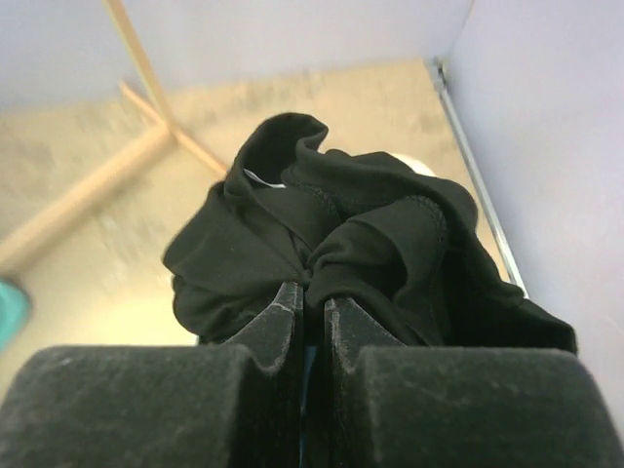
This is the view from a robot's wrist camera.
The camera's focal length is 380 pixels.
In the depth comparison of the point at x=525, y=95 and the point at x=300, y=253, the closer one is the point at x=300, y=253.
From where the picture was taken, the point at x=100, y=63 is about 23.8 inches away.
The actual distance between the point at x=404, y=20 and the point at x=516, y=74 is close to 8.2 inches.
The point at x=516, y=74 sits 21.6 inches from the camera.
The distance from the camera to the point at x=488, y=175 is 25.6 inches.
The point at x=300, y=253 and the point at x=488, y=175 sit about 23.5 inches from each other.
In this image, the depth of the point at x=404, y=20 is roughly 25.0 inches.
distance from the point at x=559, y=280 to the point at x=100, y=63 is roughly 30.1 inches
